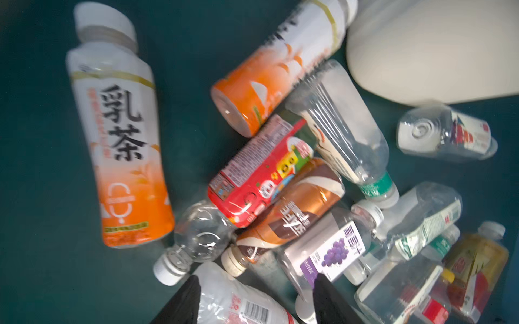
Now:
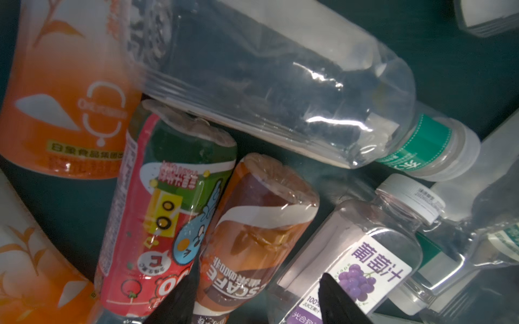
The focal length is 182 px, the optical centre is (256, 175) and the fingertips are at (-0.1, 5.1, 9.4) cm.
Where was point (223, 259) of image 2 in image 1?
[296, 202]
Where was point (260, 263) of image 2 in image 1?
[314, 209]
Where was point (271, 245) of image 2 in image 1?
[324, 200]
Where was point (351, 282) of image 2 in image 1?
[337, 249]
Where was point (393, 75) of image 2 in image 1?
[381, 150]
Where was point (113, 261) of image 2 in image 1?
[248, 179]
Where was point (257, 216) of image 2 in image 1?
[324, 182]
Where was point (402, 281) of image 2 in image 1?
[359, 258]
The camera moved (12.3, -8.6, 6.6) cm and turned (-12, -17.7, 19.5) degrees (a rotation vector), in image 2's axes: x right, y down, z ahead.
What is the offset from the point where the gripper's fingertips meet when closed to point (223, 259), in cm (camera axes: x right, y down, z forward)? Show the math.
Match in image 1: (296, 202)
Lens distortion: small
Without the rotation = (296, 202) rotated by (12, 17.7, -19.5) degrees = (362, 138)
Parallax in x = 362 − 223 = 139 px
Pixels from centre = 362 − 256 = 106 px
Depth = (focal length × move right − pixels from centre × move ahead) / parallax = (182 × 12.3 − 106 × 6.6) / 139 = (2238.6 − 699.6) / 139 = 1539 / 139 = 11.1 cm
Right of the camera ≈ -2.0 cm
Down from the camera ≈ 4.8 cm
Offset = (right, down, depth) − fingertips = (-2.0, 4.8, 11.1) − (-0.1, 5.1, 9.4) = (-1.9, -0.3, 1.7) cm
Between the fingers? no
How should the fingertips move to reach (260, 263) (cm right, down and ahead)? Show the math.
Match in image 1: (314, 209)
Lens distortion: small
Without the rotation = (314, 209) rotated by (12, 17.7, -19.5) degrees = (387, 138)
Parallax in x = 387 − 260 = 127 px
Pixels from centre = 387 − 256 = 131 px
Depth = (focal length × move right − pixels from centre × move ahead) / parallax = (182 × 12.3 − 131 × 6.6) / 127 = (2238.6 − 864.6) / 127 = 1374 / 127 = 10.8 cm
Right of the camera ≈ 0.3 cm
Down from the camera ≈ 4.9 cm
Offset = (right, down, depth) − fingertips = (0.3, 4.9, 10.8) − (-0.1, 5.1, 9.4) = (0.4, -0.2, 1.4) cm
Between the fingers? maybe
